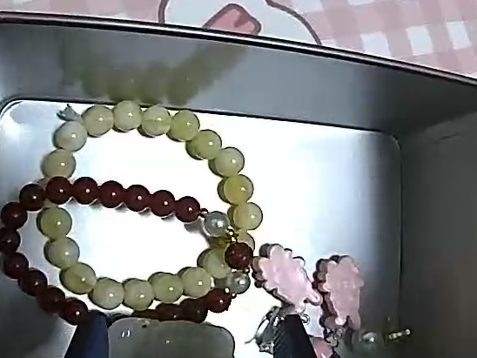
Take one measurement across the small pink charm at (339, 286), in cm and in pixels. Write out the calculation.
Real size ≈ 2.5 cm
Opposite edges: (339, 256), (339, 328)
Size in pixels = 328 - 256 = 72 px
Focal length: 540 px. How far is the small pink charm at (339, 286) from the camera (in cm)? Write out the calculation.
Distance from the camera = focal length · real size / size in pixels = 540 · 2.5 / 72 = 18.8 cm
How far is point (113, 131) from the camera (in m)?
0.16
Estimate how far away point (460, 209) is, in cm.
15.5
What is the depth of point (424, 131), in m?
0.17
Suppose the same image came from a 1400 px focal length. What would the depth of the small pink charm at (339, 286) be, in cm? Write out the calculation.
Distance from the camera = focal length · real size / size in pixels = 1400 · 2.5 / 72 = 48.6 cm
